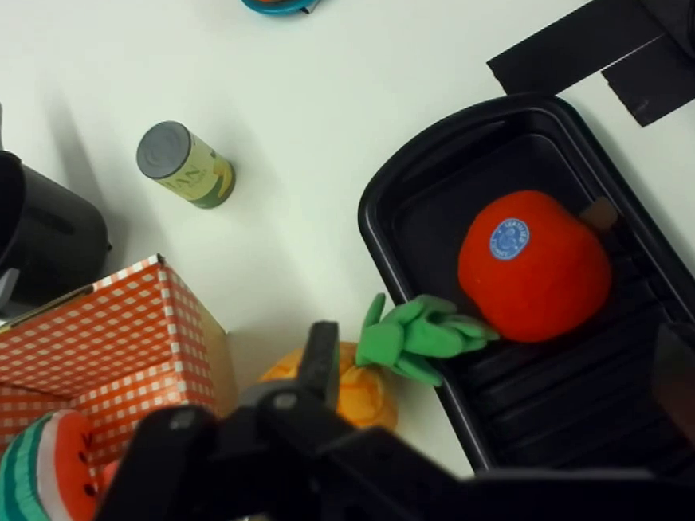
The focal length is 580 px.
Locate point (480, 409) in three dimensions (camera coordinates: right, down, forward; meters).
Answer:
(0.079, 0.089, 0.344)

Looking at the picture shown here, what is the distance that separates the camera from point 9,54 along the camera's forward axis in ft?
1.898

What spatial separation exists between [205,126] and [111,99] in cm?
10.3

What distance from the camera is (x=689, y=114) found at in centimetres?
35.7

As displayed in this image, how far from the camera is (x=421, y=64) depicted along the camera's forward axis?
0.427m

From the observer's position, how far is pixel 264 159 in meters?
0.451

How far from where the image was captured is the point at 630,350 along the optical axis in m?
0.329

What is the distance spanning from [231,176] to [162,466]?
0.373 m

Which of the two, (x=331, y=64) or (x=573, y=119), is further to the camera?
(x=331, y=64)

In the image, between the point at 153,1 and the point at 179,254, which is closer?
the point at 179,254

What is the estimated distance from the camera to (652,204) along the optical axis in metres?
0.351

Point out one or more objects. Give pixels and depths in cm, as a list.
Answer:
- oven tray (569,409): 33.3 cm

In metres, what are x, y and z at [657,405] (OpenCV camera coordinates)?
(0.174, 0.082, 0.317)

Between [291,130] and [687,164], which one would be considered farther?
[291,130]

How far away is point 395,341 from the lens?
12.58 inches

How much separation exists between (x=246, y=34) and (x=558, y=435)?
385mm

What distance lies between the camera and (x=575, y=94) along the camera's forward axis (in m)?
0.385

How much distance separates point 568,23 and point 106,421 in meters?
0.433
